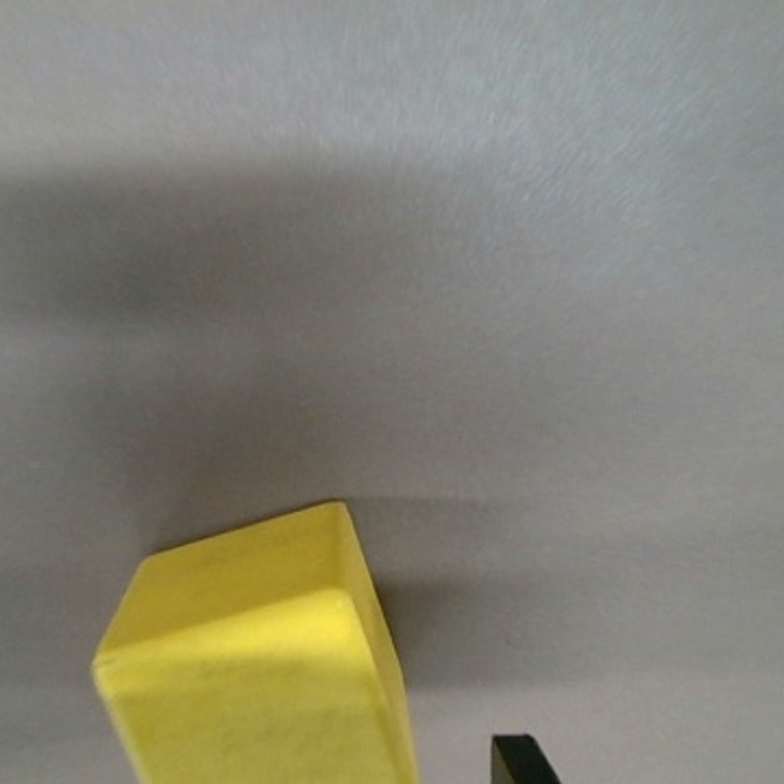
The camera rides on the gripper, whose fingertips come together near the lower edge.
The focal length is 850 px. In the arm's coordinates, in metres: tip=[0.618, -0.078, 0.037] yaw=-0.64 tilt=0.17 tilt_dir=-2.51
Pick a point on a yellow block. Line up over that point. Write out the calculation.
Yellow block: at (262, 715)
Where the gripper would land: (243, 752)
Offset right in the image ≈ 0.004 m
Offset up in the image ≈ 0.013 m
Image right, in the arm's axes = (cos(yaw), sin(yaw)) = (cos(-0.64), sin(-0.64)) = (0.802, -0.597)
Image up, in the arm's axes = (-sin(yaw), cos(yaw)) = (0.597, 0.802)
Move = offset right × image right + offset up × image up = 0.004 × (0.802, -0.597) + 0.013 × (0.597, 0.802) = (0.011, 0.008) m
Goal = tip + move = (0.618, -0.078) + (0.011, 0.008) = (0.629, -0.070) m
Distance to move = √(0.011² + 0.008²) = 0.014 m
Already lined up (within 0.02 m)? 0.014 < 0.02, so yes
